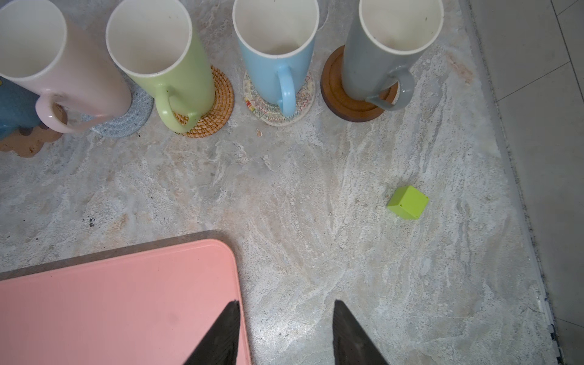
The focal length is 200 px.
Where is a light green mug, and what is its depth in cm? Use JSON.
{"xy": [155, 47], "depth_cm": 23.1}
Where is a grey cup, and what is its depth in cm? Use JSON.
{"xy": [396, 28], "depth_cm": 23.7}
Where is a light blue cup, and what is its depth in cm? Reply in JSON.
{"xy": [276, 26], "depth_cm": 23.5}
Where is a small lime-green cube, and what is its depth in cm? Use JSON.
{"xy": [408, 202], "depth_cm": 25.8}
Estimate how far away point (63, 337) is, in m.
0.272
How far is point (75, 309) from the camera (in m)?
0.275
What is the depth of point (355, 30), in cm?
20.8
